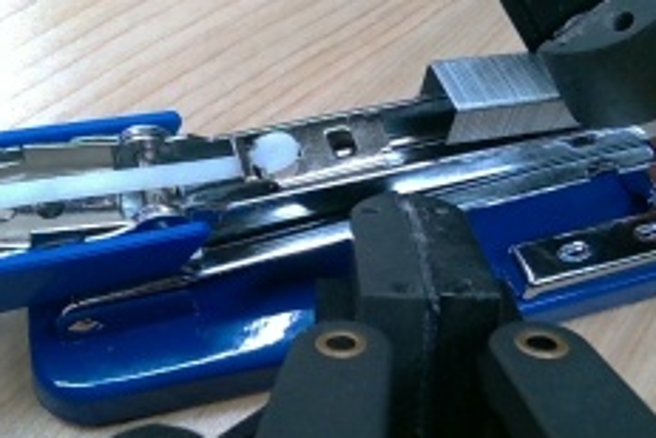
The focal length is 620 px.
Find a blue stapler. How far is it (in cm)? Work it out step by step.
Pixel: (163, 271)
Edges: (196, 138), (234, 394)
Apparent span = √((234 − 196)² + (394 − 138)²) = 259 px
Actual span ≈ 4.3 cm
Depth = focal length × actual span ÷ apparent span = 620 × 4.3 ÷ 259 = 10.3 cm
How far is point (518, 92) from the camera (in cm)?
10.3
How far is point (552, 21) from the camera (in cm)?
10.3
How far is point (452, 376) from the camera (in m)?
0.068
